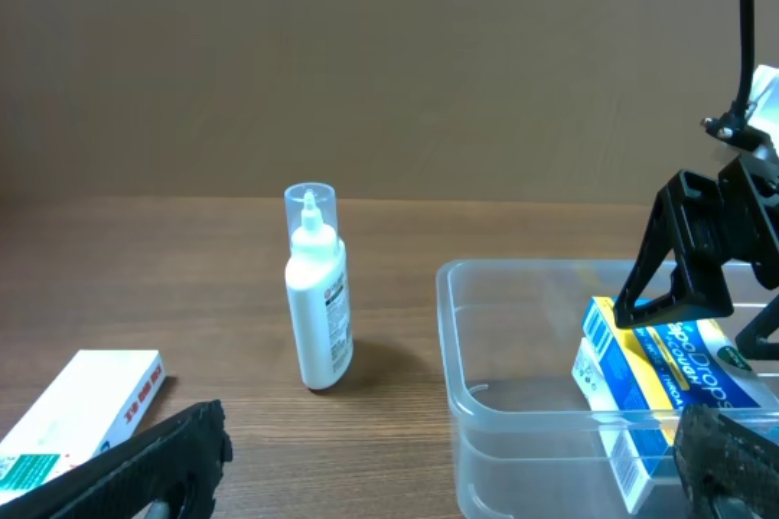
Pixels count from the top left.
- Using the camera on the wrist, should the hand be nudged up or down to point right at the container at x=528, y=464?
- Down in the wrist-cam view.
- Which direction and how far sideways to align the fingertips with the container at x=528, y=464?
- Probably 35 millimetres to the right.
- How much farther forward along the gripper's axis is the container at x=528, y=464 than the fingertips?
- Looks like 83 millimetres.
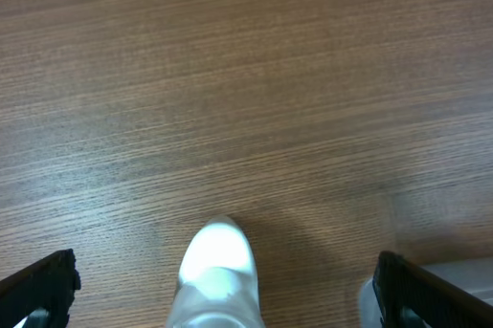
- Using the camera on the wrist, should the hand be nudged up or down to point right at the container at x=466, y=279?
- Down in the wrist-cam view.
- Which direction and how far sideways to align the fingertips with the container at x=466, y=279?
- Probably 163 millimetres to the right.
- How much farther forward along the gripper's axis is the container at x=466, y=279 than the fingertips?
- Looks like 81 millimetres.
